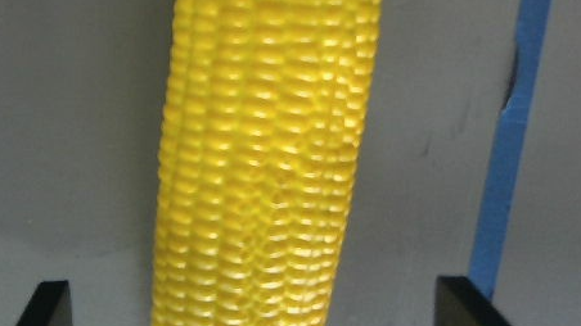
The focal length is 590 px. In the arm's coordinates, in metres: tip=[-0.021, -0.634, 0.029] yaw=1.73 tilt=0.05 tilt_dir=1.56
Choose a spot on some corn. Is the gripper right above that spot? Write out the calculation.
Corn: at (279, 0)
Spot straight below the gripper: (247, 292)
Error right in the picture ≈ 0.003 m
Error up in the picture ≈ 0.077 m
Picture right, in the arm's axes = (cos(yaw), sin(yaw)) = (cos(1.73), sin(1.73)) = (-0.159, 0.987)
Picture up, in the arm's axes = (-sin(yaw), cos(yaw)) = (-0.987, -0.159)
Move = error right * picture right + error up * picture up = 0.003 * (-0.159, 0.987) + 0.077 * (-0.987, -0.159) = (-0.076, -0.009) m
New position = tip + move = (-0.021, -0.634) + (-0.076, -0.009) = (-0.097, -0.643) m
Length of the move = sqrt((-0.076)^2 + (-0.009)^2) = 0.077 m
Lined up (within 0.02 m)? 0.077 >= 0.02, so no
